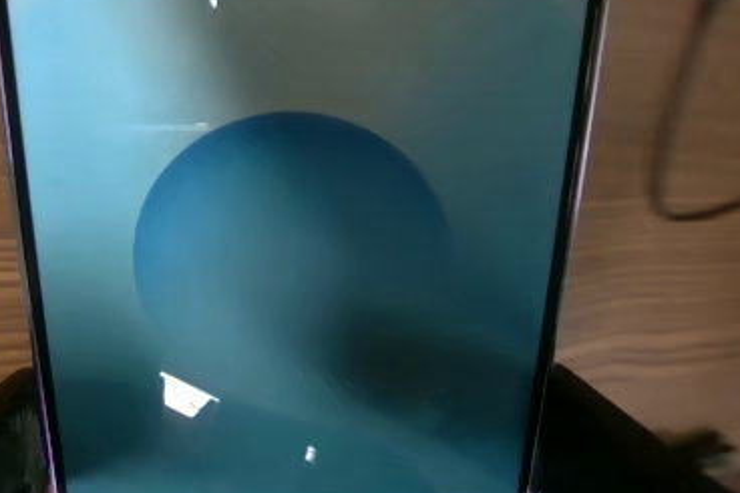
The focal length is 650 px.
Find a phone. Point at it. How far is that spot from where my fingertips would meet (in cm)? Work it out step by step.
Where the fingertips would meet: pixel (284, 403), depth ≈ 9.5 cm
Phone: pixel (296, 47), depth ≈ 7.9 cm
Forward = object depth - fingertip depth = 7.9 - 9.5 = -1.6 cm
Right of the fingertips ≈ 0.2 cm
Down from the fingertips ≈ -4.9 cm
Straight-line distance = √(forward² + right² + down²) = √((-1.6)² + 0.2² + (-4.9)²) = 5.2 cm
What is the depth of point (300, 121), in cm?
8.2
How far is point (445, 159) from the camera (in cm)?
8.2
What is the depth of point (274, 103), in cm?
8.1
